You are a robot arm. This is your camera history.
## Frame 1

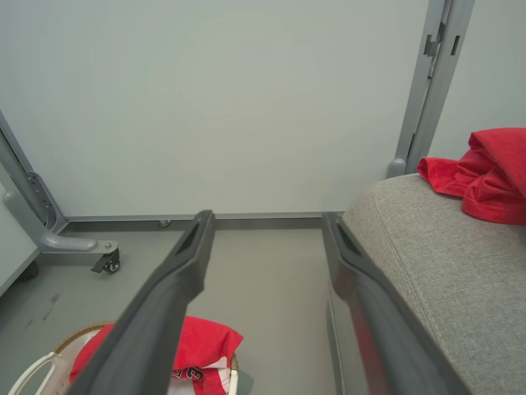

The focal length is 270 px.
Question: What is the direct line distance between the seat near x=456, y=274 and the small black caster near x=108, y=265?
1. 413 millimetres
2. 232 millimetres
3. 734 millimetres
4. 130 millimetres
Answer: 3.

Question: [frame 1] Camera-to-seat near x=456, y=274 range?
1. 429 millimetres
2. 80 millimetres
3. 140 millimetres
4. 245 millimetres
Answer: 4.

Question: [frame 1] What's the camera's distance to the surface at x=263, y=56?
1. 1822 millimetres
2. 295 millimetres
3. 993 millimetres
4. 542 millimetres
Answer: 4.

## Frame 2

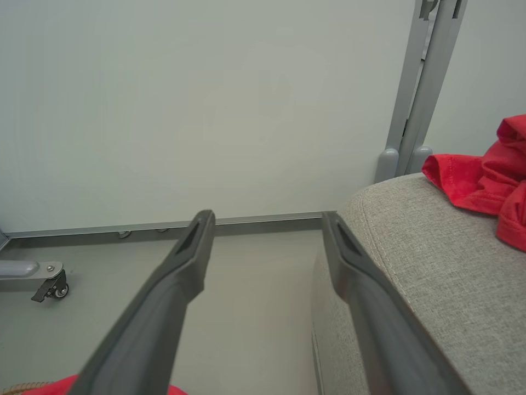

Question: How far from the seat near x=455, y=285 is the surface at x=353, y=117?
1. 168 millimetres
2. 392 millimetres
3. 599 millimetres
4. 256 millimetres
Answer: 2.

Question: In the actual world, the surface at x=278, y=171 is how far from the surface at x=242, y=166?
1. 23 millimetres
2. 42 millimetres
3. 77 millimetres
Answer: 3.

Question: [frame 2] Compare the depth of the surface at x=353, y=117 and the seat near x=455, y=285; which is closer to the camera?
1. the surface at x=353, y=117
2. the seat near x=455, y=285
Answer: 2.

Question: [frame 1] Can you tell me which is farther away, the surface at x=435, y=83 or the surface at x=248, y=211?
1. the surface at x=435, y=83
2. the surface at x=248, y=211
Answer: 2.

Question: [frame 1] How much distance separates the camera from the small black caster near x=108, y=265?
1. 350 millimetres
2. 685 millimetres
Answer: 2.

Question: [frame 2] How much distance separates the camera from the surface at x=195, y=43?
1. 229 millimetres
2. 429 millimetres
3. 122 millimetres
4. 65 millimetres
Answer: 2.

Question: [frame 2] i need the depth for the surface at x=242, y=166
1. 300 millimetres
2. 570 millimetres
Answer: 2.

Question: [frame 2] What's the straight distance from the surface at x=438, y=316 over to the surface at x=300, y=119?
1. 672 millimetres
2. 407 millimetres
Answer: 2.

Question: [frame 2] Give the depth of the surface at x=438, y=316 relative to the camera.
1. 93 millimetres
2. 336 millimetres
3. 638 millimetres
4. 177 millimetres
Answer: 4.

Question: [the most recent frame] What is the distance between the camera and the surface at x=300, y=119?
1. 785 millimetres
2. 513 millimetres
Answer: 2.

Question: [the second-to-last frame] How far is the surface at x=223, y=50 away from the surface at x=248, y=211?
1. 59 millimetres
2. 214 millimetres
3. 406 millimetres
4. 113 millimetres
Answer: 3.

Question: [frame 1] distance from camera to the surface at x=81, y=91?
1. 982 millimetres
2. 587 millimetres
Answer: 2.

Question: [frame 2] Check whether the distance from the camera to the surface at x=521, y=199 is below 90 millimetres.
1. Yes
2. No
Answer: 2.

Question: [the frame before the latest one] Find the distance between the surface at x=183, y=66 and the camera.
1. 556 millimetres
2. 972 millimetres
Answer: 1.

